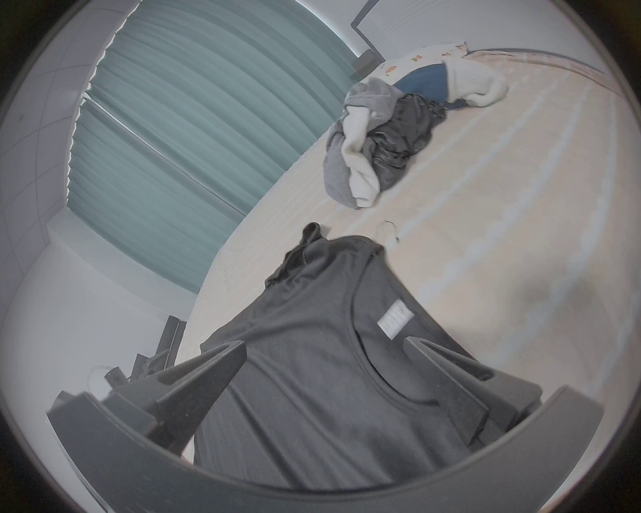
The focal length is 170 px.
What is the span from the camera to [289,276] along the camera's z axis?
31.5 cm

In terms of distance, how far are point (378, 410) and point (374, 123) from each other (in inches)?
13.79

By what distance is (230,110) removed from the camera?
99.7 centimetres

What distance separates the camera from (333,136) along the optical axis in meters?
0.299

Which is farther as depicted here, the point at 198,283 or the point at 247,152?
the point at 198,283

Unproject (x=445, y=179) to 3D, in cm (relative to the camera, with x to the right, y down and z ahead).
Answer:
(16.5, -10.1, 18.5)

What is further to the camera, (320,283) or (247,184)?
(247,184)

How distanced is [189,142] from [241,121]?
48.7cm

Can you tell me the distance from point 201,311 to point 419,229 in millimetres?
997

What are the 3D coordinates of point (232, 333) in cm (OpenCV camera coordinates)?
(-20.1, 17.8, 35.1)

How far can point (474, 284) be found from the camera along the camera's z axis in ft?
0.375

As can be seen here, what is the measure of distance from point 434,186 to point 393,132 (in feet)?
0.375

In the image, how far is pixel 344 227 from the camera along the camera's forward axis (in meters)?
0.289

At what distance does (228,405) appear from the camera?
238mm

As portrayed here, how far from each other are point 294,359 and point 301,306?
0.076m

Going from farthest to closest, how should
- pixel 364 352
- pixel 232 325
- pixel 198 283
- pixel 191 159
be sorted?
pixel 198 283, pixel 191 159, pixel 232 325, pixel 364 352

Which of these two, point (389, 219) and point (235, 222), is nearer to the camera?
point (389, 219)

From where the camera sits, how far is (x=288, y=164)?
1.359 metres

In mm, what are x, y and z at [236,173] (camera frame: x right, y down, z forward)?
(-726, -714, 1330)

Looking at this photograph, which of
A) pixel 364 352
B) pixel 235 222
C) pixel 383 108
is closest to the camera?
pixel 364 352

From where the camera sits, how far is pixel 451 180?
17.7 cm

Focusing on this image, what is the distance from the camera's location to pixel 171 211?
1.395 meters

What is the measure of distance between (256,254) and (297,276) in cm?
31.6
